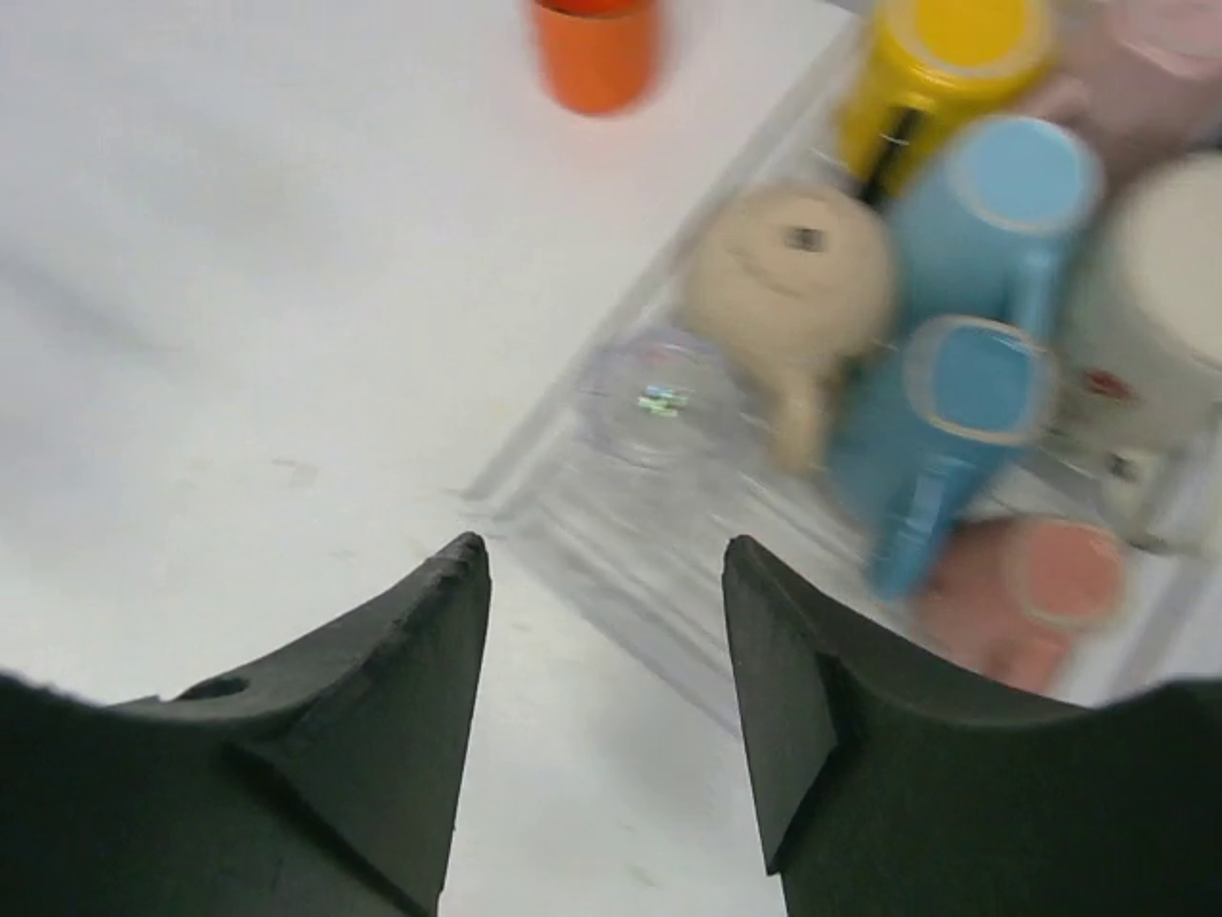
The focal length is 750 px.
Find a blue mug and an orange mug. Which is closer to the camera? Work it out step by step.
Blue mug: at (951, 405), depth ≈ 27.7 cm
Orange mug: at (600, 46), depth ≈ 43.6 cm
Compare the depths: 27.7 < 43.6
Answer: blue mug
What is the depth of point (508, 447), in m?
0.44
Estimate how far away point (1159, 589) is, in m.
0.39
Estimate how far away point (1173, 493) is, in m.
0.41
